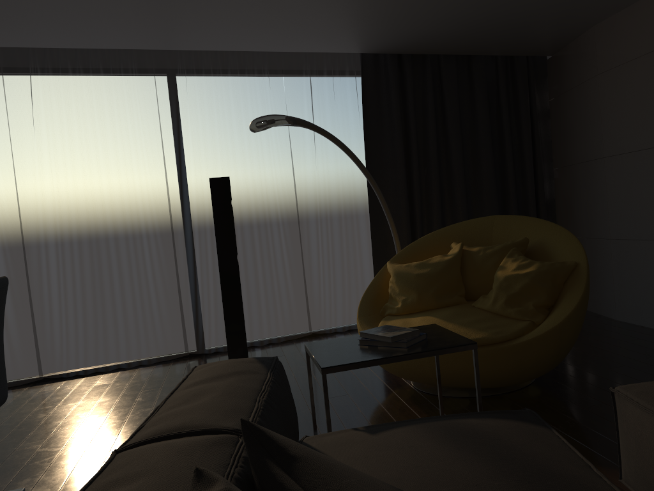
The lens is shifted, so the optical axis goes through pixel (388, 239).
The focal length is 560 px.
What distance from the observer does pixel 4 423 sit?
3.51m

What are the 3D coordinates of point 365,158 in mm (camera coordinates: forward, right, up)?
(5029, -206, 730)

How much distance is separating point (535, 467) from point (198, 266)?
4063 mm

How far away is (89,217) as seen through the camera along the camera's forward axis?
4.59m

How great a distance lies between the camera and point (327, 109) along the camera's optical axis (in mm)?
5301

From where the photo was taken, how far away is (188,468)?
3.16 ft

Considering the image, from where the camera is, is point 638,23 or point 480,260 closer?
point 480,260

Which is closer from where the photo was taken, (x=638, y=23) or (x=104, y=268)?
(x=638, y=23)

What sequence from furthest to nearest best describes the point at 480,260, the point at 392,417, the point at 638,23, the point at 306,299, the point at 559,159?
the point at 559,159 > the point at 306,299 > the point at 638,23 > the point at 480,260 > the point at 392,417

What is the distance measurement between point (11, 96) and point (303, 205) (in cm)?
244

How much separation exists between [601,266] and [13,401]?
4764 mm

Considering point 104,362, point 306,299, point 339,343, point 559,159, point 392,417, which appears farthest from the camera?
point 559,159

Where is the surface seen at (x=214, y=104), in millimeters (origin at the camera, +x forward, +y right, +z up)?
(4932, -1525, 1187)

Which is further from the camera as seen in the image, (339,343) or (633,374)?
(633,374)

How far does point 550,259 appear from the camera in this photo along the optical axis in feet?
11.7

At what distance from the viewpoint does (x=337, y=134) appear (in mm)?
5354

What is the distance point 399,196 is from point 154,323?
2.40 metres

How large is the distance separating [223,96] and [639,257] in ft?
12.3

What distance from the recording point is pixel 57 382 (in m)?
4.44

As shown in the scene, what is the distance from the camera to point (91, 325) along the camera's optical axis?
15.0 ft

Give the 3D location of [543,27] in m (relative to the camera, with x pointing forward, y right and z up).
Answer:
(4.65, 1.29, 1.75)

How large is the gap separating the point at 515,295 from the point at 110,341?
3.37 meters

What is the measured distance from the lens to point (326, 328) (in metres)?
5.32
